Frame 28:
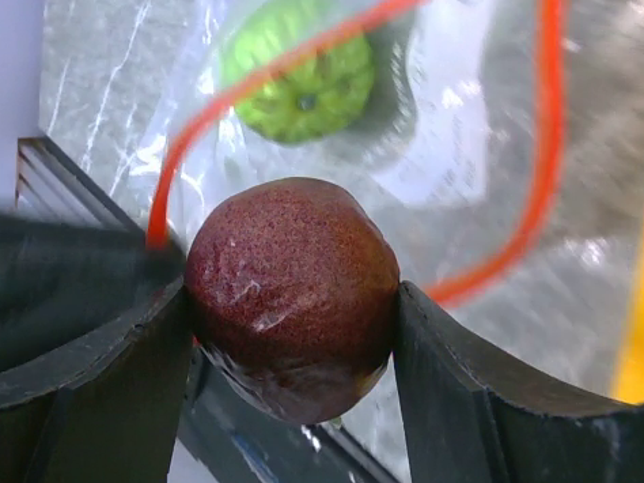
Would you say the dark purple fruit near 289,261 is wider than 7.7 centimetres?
no
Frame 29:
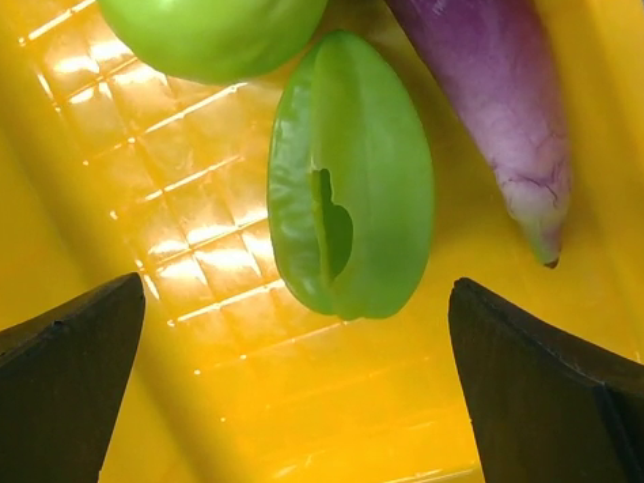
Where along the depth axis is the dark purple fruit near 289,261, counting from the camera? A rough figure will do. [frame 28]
I'd estimate 12 centimetres.
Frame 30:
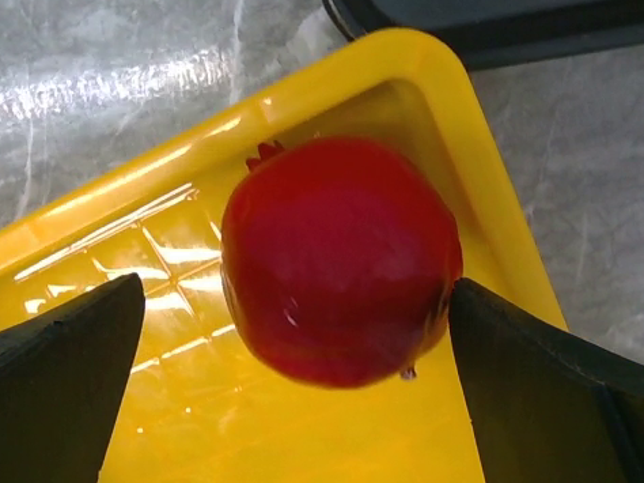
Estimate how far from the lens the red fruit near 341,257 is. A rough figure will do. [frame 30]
Maybe 14 centimetres.
